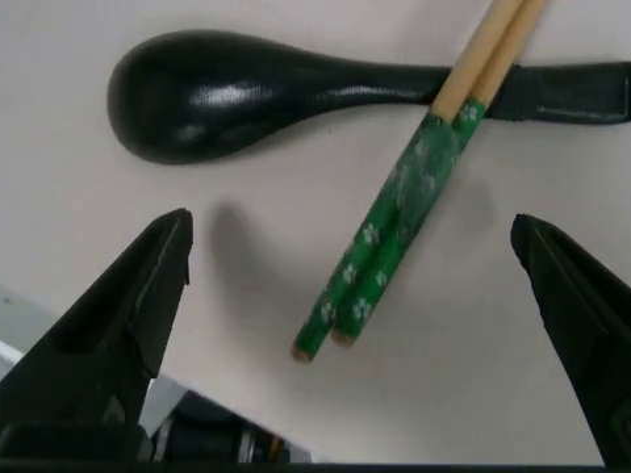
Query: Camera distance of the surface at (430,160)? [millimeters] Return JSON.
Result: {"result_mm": 134}
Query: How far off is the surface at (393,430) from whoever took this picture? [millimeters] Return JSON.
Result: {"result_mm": 154}
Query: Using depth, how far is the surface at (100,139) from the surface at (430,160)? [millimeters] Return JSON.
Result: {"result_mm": 114}
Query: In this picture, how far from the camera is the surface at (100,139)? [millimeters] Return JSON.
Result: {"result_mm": 153}
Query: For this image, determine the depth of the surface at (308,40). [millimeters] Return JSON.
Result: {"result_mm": 153}
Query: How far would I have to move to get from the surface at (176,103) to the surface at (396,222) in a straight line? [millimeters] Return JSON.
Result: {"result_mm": 79}
